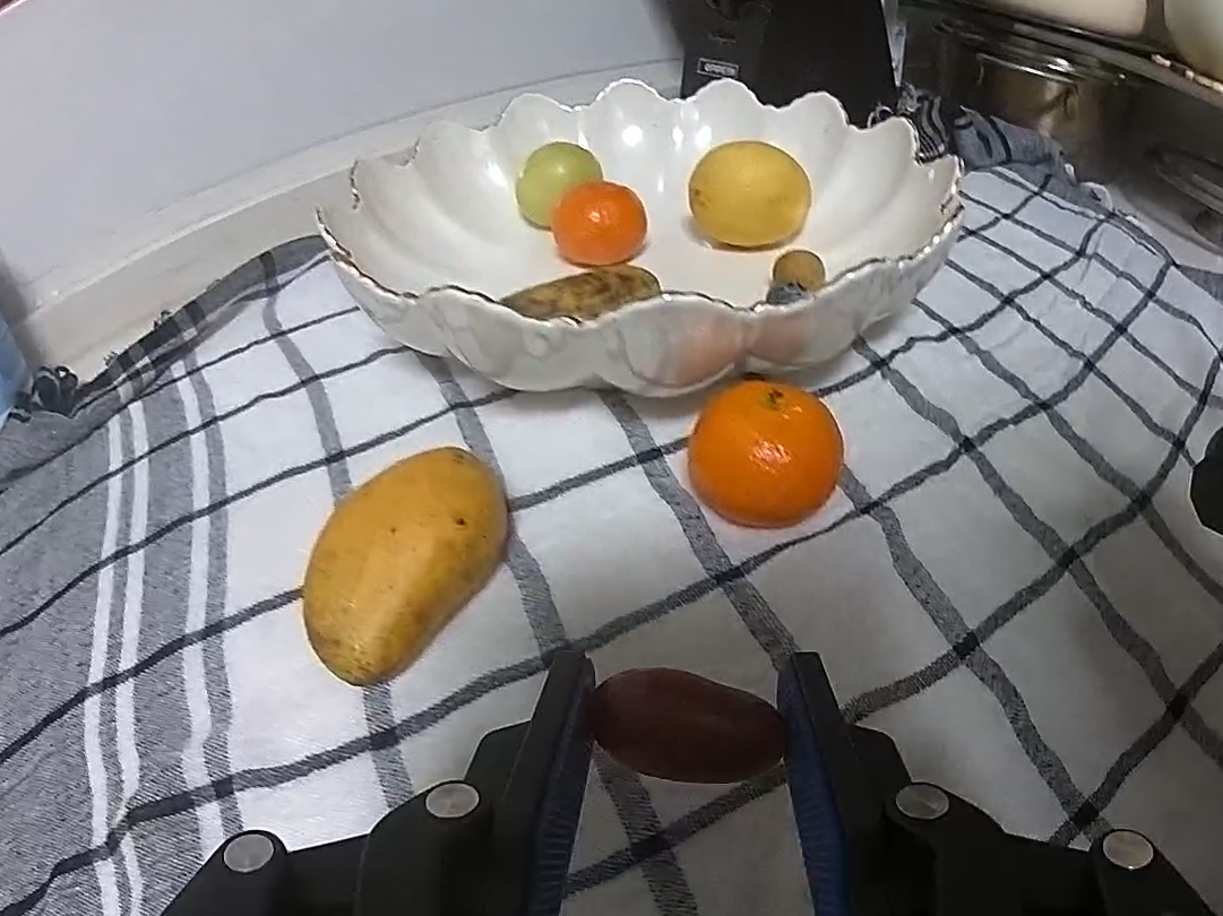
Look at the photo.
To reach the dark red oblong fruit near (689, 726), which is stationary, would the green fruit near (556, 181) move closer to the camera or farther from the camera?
closer

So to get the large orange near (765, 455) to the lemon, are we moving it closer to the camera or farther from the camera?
farther

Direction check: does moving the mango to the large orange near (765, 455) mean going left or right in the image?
right

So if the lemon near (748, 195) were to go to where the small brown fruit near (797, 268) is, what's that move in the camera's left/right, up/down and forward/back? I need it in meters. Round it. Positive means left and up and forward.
-0.02, -0.04, -0.02

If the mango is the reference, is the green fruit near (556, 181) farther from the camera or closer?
farther

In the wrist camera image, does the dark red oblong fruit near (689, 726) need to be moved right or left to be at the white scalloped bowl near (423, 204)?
left

